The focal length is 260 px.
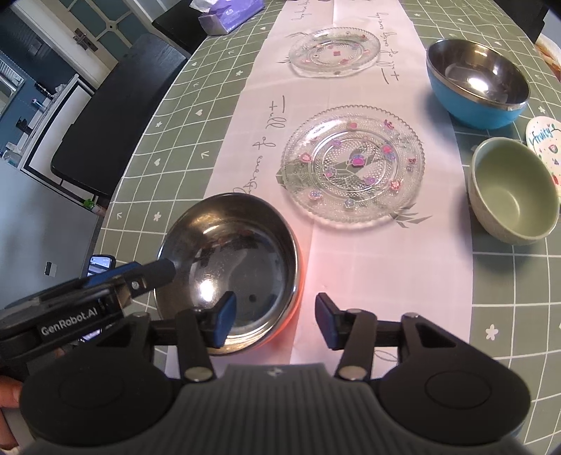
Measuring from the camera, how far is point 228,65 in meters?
0.429

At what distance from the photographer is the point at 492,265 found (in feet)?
0.583

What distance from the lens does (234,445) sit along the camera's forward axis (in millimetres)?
34

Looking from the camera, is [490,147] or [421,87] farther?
[421,87]

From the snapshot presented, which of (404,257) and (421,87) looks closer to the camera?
(404,257)

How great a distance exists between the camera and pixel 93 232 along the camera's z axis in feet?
5.095

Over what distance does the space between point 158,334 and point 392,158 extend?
0.260 meters

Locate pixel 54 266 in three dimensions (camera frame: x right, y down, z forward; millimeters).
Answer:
(-1436, 204, 1247)

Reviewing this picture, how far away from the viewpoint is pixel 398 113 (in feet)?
0.866

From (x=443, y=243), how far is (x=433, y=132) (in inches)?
5.16

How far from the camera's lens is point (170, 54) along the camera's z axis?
501 mm

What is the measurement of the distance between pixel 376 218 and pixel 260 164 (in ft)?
0.489

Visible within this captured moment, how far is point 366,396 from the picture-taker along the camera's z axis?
45mm

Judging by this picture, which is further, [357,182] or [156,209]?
[156,209]

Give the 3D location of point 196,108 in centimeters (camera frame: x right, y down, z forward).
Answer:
(-13.6, -21.9, 40.2)

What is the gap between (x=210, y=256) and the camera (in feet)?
0.627

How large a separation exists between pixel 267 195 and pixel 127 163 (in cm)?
32.7

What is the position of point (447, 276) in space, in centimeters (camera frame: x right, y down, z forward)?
(15.0, 3.6, 19.3)

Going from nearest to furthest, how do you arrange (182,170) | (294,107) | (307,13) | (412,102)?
(412,102) → (294,107) → (182,170) → (307,13)

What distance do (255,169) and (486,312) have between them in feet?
0.946

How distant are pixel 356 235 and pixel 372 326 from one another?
16.0cm

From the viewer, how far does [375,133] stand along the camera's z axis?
0.266 meters

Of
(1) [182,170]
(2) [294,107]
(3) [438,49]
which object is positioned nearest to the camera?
(3) [438,49]
